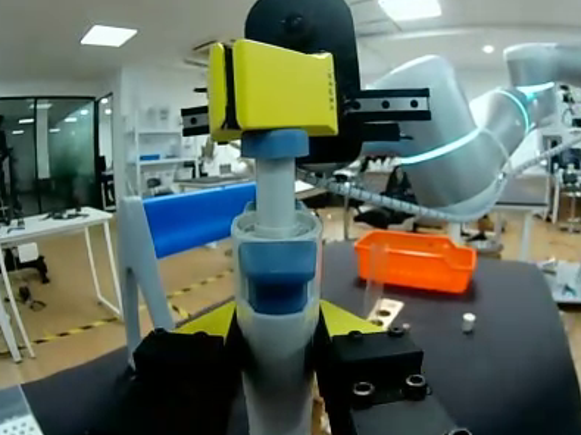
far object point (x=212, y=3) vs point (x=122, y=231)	point (x=212, y=3)
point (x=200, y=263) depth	2.95 m
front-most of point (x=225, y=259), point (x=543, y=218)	point (x=225, y=259)
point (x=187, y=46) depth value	3.73 m
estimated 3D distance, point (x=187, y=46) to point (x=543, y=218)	6.07 m
